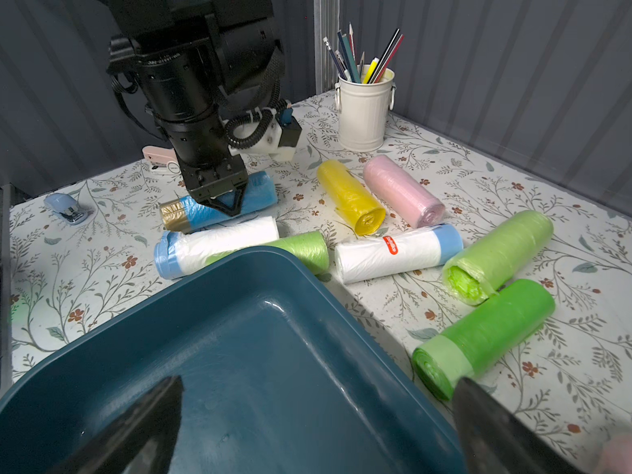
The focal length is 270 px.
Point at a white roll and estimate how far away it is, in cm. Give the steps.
Pixel: (368, 258)
Endpoints: (395, 235), (402, 271)
Apparent span = sqrt((402 - 395)**2 + (271 - 235)**2) = 37 px
Actual span ~ 4.1 cm
Depth = focal length * actual span / apparent span = 270 * 4.1 / 37 = 29.9 cm
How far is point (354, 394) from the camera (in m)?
0.242
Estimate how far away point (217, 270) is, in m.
0.254
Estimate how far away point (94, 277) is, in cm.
34.8
